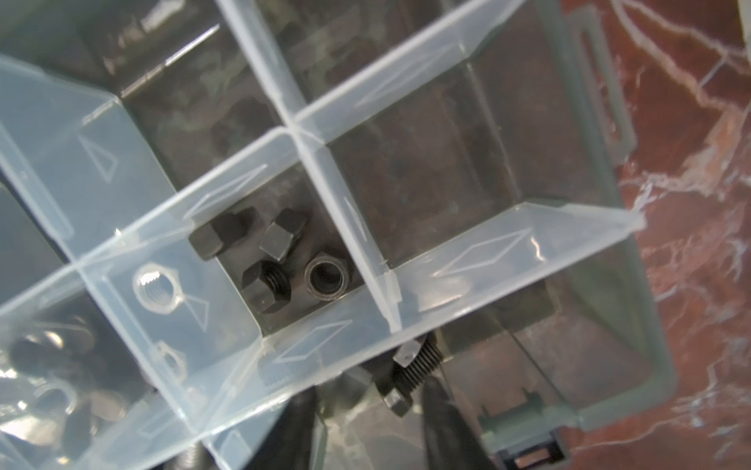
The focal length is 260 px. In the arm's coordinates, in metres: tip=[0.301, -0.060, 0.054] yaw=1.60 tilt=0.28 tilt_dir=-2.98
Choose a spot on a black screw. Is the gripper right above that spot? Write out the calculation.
Black screw: at (408, 372)
Going straight down, the gripper lands at: (372, 322)
Offset right in the image ≈ 0.018 m
Offset up in the image ≈ -0.016 m
Image right, in the arm's axes = (cos(yaw), sin(yaw)) = (cos(1.60), sin(1.60)) = (-0.029, 1.000)
Image up, in the arm's axes = (-sin(yaw), cos(yaw)) = (-1.000, -0.029)
Move = offset right · image right + offset up · image up = 0.018 · (-0.029, 1.000) + (-0.016) · (-1.000, -0.029) = (0.015, 0.018) m
Goal = tip + move = (0.301, -0.060) + (0.015, 0.018) = (0.316, -0.042) m
Length of the move = √(0.015² + 0.018²) = 0.023 m
Lined up (within 0.02 m)? 0.023 ≥ 0.02, so no
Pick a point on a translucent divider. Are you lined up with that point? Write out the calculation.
Translucent divider: at (325, 349)
Going straight down, the gripper lands at: (372, 322)
Offset right in the image ≈ -0.016 m
Offset up in the image ≈ 0.013 m (measured in the arm's xy plane; from this camera angle, the point appears below the landing spot)
Image right, in the arm's axes = (cos(yaw), sin(yaw)) = (cos(1.60), sin(1.60)) = (-0.029, 1.000)
Image up, in the arm's axes = (-sin(yaw), cos(yaw)) = (-1.000, -0.029)
Move = offset right · image right + offset up · image up = -0.016 · (-0.029, 1.000) + 0.013 · (-1.000, -0.029) = (-0.013, -0.016) m
Goal = tip + move = (0.301, -0.060) + (-0.013, -0.016) = (0.288, -0.076) m
Length of the move = √((-0.013)² + (-0.016)²) = 0.021 m
Lined up (within 0.02 m)? 0.021 ≥ 0.02, so no
